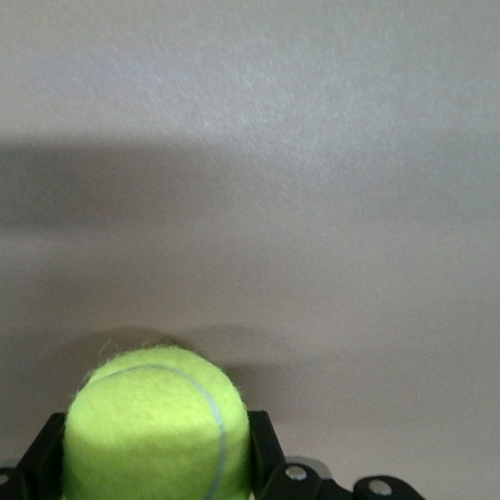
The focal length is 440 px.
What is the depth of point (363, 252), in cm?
16.5
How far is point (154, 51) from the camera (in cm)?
14.2
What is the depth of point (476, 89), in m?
0.152
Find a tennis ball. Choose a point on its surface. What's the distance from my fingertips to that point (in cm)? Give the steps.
Where the fingertips would meet: at (159, 432), depth ≈ 16.4 cm
Tennis ball: at (157, 438), depth ≈ 12.2 cm
Ahead = object depth - fingertip depth = 12.2 - 16.4 = -4.2 cm
Right of the fingertips ≈ 0.2 cm
Down from the fingertips ≈ -1.3 cm
Straight-line distance = sqrt(ahead^2 + right^2 + down^2) = sqrt((-4.2)^2 + 0.2^2 + (-1.3)^2) = 4.4 cm
